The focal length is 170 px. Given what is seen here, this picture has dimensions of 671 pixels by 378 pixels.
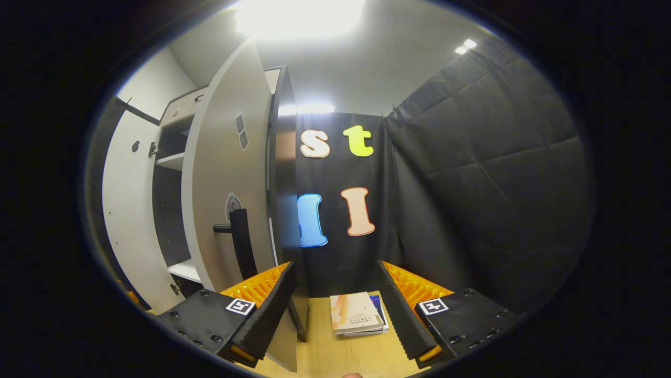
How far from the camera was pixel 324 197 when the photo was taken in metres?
0.881

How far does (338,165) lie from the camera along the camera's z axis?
960 millimetres

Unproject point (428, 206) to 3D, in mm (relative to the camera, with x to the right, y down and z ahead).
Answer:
(473, 81, 755)

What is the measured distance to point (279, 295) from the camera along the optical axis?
0.094 metres

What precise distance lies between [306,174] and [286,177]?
1.332 ft

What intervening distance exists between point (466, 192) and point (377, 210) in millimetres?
534

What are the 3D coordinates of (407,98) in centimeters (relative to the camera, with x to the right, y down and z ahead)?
(46.3, -69.1, 84.3)

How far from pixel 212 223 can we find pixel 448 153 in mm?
833

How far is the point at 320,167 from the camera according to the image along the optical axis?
923 millimetres

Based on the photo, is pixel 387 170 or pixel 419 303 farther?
pixel 387 170

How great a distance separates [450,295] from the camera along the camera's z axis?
0.063 meters

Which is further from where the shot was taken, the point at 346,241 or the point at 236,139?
the point at 346,241

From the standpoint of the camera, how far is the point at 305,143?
93.0cm

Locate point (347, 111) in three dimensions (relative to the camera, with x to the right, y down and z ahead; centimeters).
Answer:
(9.4, -73.0, 117.8)

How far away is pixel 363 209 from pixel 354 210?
0.187ft

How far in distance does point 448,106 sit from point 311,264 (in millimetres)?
1127

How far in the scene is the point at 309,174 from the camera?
0.890 meters

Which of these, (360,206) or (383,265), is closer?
(383,265)

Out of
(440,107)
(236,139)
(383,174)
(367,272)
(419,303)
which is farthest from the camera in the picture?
(383,174)

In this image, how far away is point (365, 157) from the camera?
3.377 ft

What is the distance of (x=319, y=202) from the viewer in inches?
34.07

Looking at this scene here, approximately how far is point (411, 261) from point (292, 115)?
40.65 inches

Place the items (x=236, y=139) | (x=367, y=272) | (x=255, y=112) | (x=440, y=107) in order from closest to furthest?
(x=236, y=139) → (x=255, y=112) → (x=440, y=107) → (x=367, y=272)
